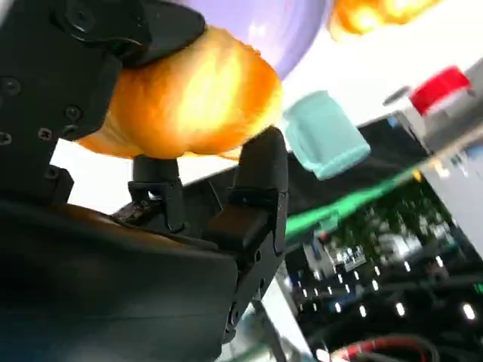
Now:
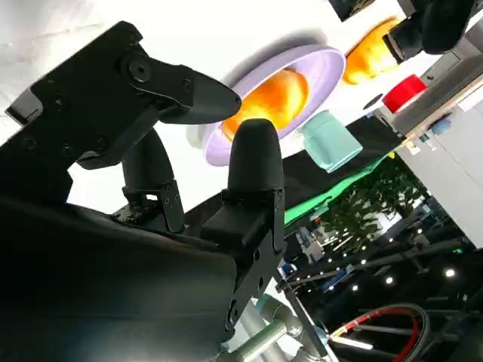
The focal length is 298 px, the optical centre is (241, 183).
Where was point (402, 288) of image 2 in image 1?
[413, 318]
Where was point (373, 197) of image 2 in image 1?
[392, 218]
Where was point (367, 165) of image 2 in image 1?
[384, 180]
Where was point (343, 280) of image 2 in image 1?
[350, 301]
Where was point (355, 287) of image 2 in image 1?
[362, 310]
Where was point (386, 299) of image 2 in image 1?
[395, 327]
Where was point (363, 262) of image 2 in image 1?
[374, 284]
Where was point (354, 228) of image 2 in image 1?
[368, 248]
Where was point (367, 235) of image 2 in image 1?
[381, 257]
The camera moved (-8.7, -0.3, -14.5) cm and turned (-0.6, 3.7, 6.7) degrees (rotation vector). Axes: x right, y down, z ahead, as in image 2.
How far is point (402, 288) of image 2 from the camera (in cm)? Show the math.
Match in image 1: (413, 318)
Lens distortion: small
Without the rotation = (413, 318) rotated by (0.6, -3.7, -6.7) degrees = (401, 291)
Parallax in y = 291 - 288 = 3 px, too small to triangulate
Depth: about 430.5 cm
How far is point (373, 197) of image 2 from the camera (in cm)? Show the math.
Match in image 1: (392, 218)
Lens distortion: small
Without the rotation = (392, 218) rotated by (0.6, -3.7, -6.7) degrees = (371, 198)
Parallax in x = 371 - 373 = -2 px, too small to triangulate
Depth: about 416.4 cm
